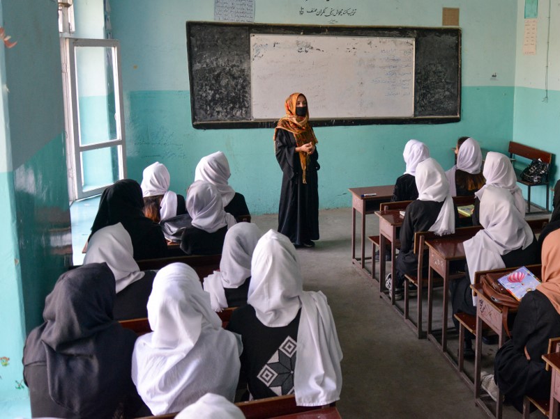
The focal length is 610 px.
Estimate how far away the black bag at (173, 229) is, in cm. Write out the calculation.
Endpoints: (162, 231), (191, 219)
Actual size: about 23.2 cm
Size in pixels = sqrt((191 - 162)^2 + (231 - 219)^2) = 31 px
Depth = focal length * actual size / size in pixels = 610 * 23.2 / 31 = 456.5 cm
